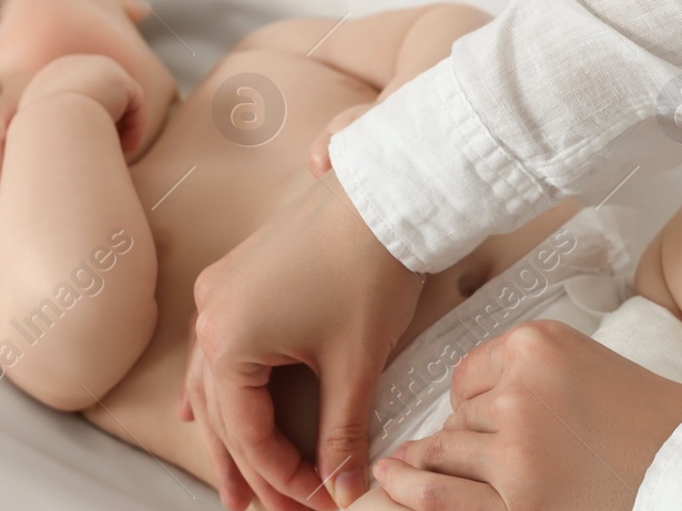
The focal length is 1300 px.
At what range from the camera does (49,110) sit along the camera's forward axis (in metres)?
1.14

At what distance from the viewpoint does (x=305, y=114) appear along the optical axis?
3.80ft

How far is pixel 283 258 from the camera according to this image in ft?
2.85

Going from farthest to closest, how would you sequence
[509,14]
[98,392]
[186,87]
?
[186,87] → [98,392] → [509,14]

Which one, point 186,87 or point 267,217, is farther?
point 186,87

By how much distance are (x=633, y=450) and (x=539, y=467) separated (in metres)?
0.05

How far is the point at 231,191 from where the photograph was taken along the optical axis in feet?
3.77

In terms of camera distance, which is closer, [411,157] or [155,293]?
[411,157]

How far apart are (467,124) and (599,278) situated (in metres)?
0.26

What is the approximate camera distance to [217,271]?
3.07 ft

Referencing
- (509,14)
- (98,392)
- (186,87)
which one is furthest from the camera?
(186,87)

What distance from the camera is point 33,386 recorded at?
1.08 m

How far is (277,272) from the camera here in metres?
0.87

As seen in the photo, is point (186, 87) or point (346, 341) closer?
point (346, 341)

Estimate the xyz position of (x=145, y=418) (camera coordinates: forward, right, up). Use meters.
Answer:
(1.08, -0.16, -0.13)

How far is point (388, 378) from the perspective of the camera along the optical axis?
970 millimetres

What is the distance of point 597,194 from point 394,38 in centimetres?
29

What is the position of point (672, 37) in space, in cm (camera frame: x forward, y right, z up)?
(77, 20, 13)

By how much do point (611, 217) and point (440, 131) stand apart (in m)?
0.30

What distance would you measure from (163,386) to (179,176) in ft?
0.68

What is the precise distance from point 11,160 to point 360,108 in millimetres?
300

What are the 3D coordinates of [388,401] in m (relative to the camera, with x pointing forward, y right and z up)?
(0.96, 0.04, -0.11)

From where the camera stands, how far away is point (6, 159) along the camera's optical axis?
3.74 feet
